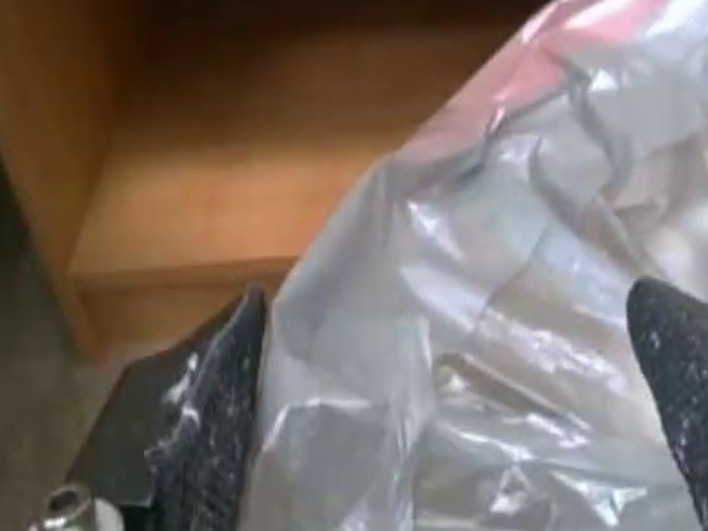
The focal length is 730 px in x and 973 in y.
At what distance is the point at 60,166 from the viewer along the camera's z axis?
473 mm

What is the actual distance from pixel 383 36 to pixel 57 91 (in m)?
0.252

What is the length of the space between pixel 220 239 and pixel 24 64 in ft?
0.461

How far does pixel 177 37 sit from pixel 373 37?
6.43 inches

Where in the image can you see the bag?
[603,221]

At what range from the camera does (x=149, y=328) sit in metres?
0.517

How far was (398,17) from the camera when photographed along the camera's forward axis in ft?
1.981

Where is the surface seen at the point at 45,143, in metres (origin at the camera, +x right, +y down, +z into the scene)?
(-0.191, -0.057, 0.459)

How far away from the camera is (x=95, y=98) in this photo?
522mm

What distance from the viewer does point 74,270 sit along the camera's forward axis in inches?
19.07

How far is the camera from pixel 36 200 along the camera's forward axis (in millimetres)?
451

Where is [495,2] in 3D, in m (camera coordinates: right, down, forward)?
(0.120, -0.167, 0.606)

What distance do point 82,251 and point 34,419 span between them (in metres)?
0.092

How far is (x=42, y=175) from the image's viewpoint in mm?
453

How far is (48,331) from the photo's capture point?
1.762ft
